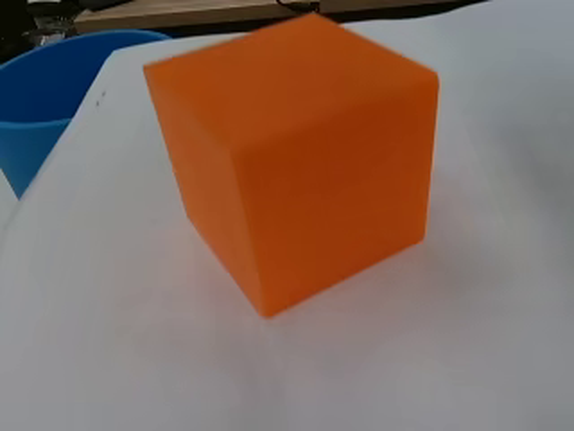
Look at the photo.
Which of pixel (x=183, y=18) and pixel (x=153, y=130) is the camera farther from?
Pixel (x=183, y=18)

Along the viewing direction, how far away is pixel (x=117, y=15) (cm)?
~116.4 cm

Kindly provide the distance between pixel (x=34, y=140) and pixel (x=390, y=15). Report lengths in cm.
~91.1 cm

For pixel (x=43, y=20) and pixel (x=34, y=140), how much farther from the camera is the first (cm)?
~128.4 cm

Compare pixel (x=4, y=101) with pixel (x=390, y=15): which one is closer to the camera?
Pixel (x=4, y=101)

Report the point-to-point distance between pixel (x=4, y=101) and pixel (x=43, y=20). Report lengths in cm.
~139.7 cm

